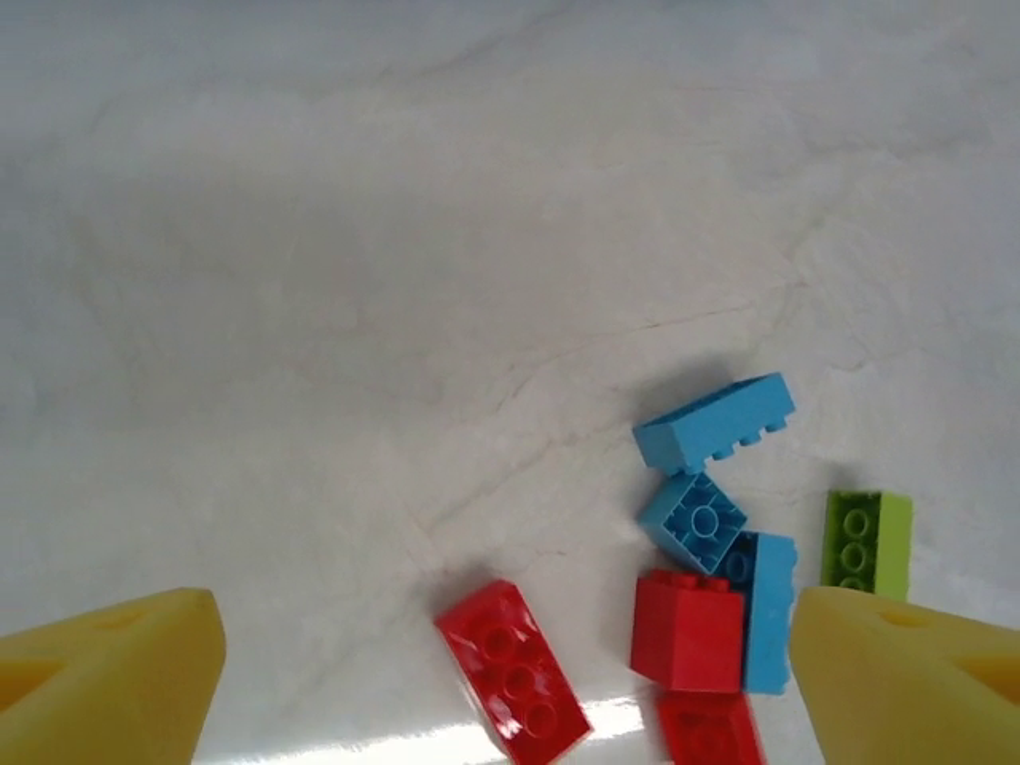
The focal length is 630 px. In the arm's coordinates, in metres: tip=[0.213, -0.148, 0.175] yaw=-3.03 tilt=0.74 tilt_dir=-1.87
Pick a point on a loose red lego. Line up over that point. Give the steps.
Loose red lego: at (513, 684)
Going straight down, the gripper lands at: (362, 558)
Error right in the picture ≈ 0.054 m
Error up in the picture ≈ -0.044 m
Picture right, in the arm's axes = (cos(yaw), sin(yaw)) = (cos(-3.03), sin(-3.03)) = (-0.994, -0.111)
Picture up, in the arm's axes = (-sin(yaw), cos(yaw)) = (0.111, -0.994)
Move = error right · picture right + error up · picture up = 0.054 · (-0.994, -0.111) + (-0.044) · (0.111, -0.994) = (-0.059, 0.038) m
Target = tip + move = (0.213, -0.148) + (-0.059, 0.038) = (0.154, -0.110) m
Distance to move = √((-0.059)² + 0.038²) = 0.070 m
Lined up already (within 0.02 m)? 0.070 ≥ 0.02, so no
